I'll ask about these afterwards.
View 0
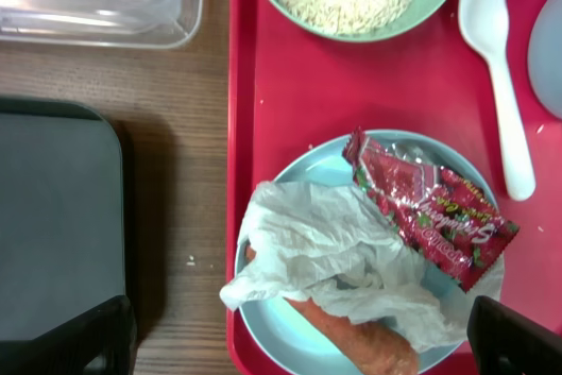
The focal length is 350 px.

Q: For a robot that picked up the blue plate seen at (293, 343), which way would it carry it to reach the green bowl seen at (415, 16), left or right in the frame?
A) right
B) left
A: A) right
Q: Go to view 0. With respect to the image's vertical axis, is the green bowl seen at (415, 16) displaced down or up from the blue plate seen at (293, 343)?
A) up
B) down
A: A) up
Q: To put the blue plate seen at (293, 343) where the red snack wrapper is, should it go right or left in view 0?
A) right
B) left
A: A) right
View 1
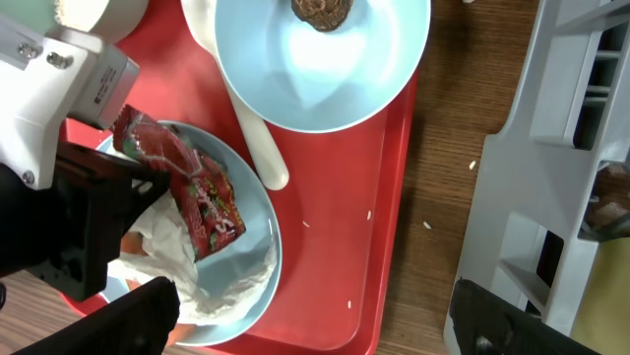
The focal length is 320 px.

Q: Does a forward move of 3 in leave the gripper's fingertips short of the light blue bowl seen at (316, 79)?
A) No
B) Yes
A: B) Yes
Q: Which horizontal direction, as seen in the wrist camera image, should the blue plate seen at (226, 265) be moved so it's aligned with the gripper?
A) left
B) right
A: B) right
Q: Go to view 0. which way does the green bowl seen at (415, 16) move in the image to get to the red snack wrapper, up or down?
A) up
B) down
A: B) down
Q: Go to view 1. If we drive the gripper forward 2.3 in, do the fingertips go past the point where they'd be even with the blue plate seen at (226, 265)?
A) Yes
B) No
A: B) No
